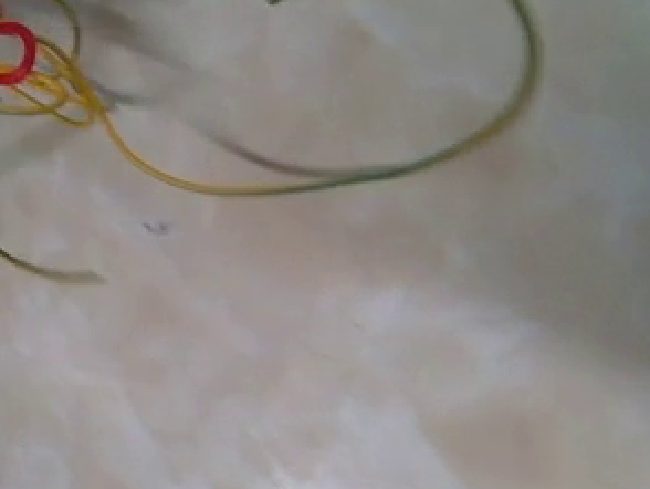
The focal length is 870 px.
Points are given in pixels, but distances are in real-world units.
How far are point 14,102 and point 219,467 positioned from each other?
0.436ft

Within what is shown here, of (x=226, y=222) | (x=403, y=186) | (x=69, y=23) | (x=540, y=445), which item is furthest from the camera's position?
(x=69, y=23)

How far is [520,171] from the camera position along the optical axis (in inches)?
7.51

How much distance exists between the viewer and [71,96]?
0.254m

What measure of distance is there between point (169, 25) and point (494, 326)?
0.404 feet

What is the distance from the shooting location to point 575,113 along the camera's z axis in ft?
0.612

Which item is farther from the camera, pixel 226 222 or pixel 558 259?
pixel 226 222

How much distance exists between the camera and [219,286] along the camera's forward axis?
0.225m

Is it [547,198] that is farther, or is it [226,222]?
[226,222]

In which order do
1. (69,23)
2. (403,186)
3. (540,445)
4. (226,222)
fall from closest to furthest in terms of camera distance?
(540,445)
(403,186)
(226,222)
(69,23)

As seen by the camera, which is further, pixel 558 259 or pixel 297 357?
pixel 297 357

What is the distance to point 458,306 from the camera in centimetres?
19.4

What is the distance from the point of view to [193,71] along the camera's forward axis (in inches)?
9.29

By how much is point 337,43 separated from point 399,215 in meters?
0.047

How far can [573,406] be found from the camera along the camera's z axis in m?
0.180

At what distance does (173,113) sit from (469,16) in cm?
8.5

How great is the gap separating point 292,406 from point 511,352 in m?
0.055

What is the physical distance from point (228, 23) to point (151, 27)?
0.027 m

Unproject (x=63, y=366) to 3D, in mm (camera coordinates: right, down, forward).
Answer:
(-77, 36, 248)

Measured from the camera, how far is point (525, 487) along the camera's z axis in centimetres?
18.3

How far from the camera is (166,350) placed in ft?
0.757

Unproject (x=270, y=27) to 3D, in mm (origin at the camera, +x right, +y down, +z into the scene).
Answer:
(-14, -55, 226)

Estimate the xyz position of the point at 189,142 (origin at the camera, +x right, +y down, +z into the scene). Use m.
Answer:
(-0.037, -0.027, 0.234)
